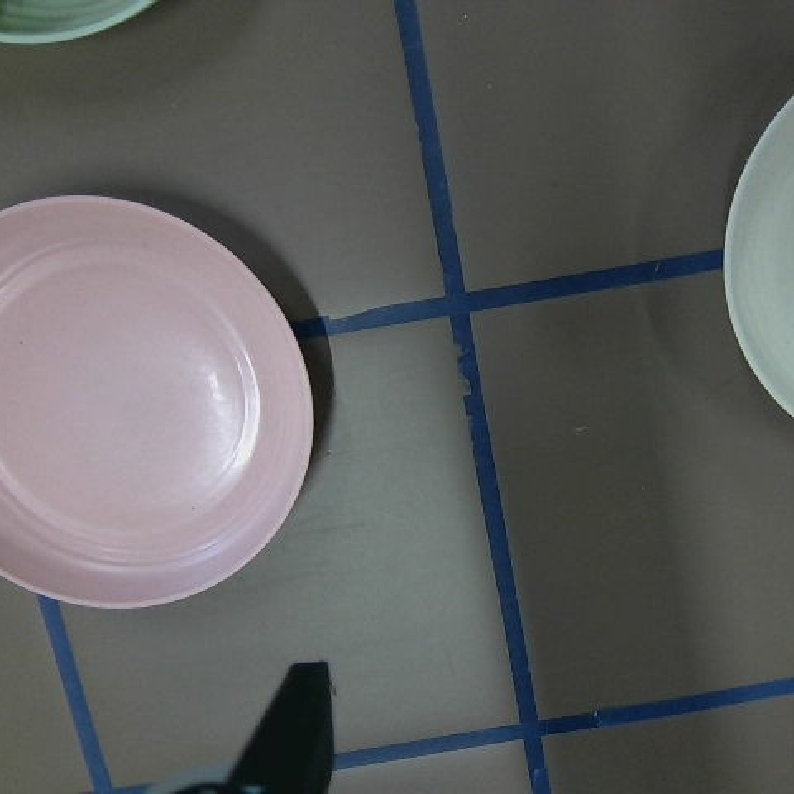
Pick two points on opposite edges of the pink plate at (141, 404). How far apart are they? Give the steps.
Actual size: about 19.9 cm
Opposite edges: (139, 205), (139, 604)
Size in the image = 604 - 205 = 399 px
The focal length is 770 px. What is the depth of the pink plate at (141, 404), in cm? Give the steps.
Distance = focal length * actual size / size in the image = 770 * 19.9 / 399 = 38.4 cm
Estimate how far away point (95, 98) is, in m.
0.364
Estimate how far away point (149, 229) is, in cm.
36.5
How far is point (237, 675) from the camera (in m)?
0.422
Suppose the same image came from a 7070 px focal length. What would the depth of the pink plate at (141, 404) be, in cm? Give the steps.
Distance = focal length * actual size / size in the image = 7070 * 19.9 / 399 = 352.6 cm
